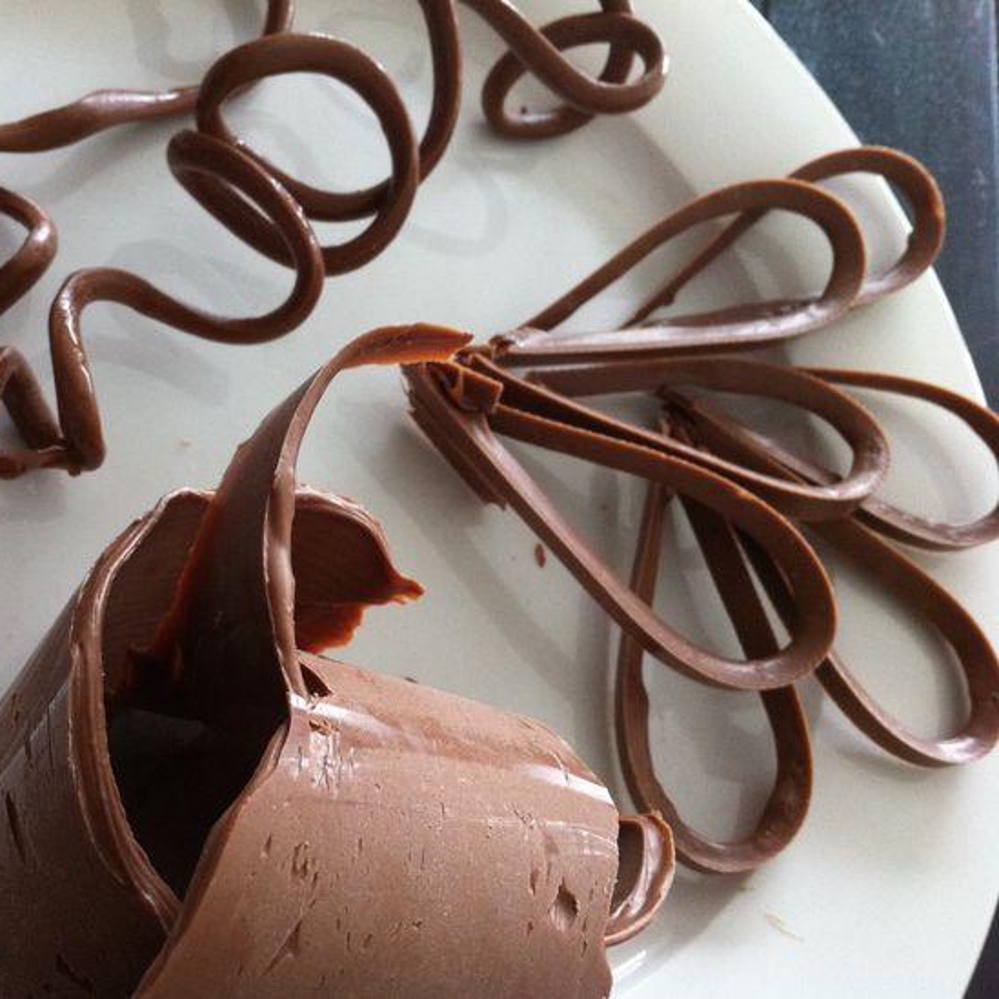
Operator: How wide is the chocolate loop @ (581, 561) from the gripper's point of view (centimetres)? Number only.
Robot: 2.1
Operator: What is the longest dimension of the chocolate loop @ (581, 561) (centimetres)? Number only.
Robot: 7.0
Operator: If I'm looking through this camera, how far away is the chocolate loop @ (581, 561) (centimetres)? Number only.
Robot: 27.7
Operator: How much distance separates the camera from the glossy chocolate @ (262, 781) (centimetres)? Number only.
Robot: 20.0
